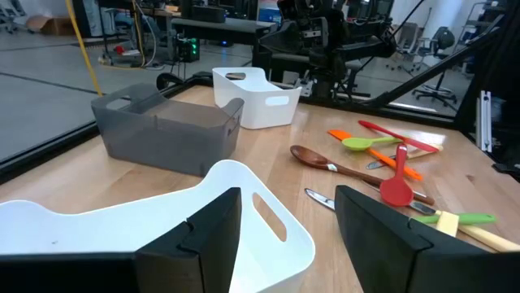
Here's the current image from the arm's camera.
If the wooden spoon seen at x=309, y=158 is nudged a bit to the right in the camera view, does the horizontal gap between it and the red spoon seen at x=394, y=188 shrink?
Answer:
Yes
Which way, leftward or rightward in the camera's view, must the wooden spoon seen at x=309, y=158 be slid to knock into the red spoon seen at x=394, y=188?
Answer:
Rightward
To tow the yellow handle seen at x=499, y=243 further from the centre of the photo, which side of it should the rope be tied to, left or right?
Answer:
Right
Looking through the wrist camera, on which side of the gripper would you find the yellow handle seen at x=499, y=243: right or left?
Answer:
Right
